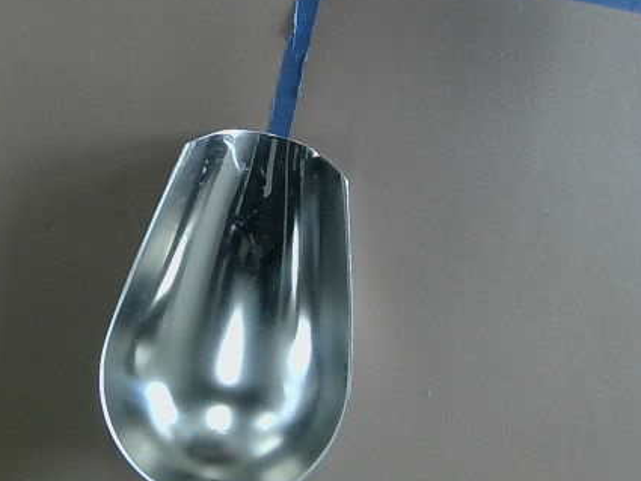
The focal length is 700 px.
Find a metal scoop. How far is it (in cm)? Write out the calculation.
Position in the image: (225, 370)
Endpoints: (109, 331), (350, 331)
Span in pixels = 350 - 109 = 241 px
Actual span: about 9.8 cm
Depth = focal length * actual span / span in pixels = 700 * 9.8 / 241 = 28.5 cm
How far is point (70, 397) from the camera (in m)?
0.315
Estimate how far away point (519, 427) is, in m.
0.304
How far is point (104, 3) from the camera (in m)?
0.312
